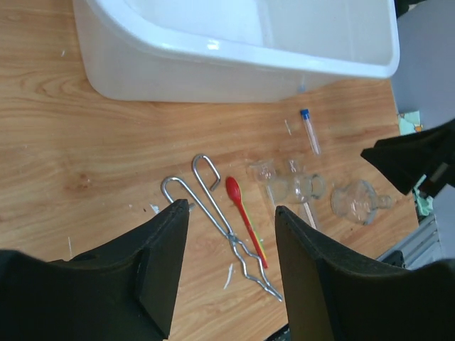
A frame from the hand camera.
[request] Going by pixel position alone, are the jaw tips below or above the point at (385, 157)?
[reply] below
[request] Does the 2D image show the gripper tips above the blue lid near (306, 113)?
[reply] no
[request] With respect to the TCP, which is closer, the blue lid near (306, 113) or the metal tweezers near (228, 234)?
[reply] metal tweezers
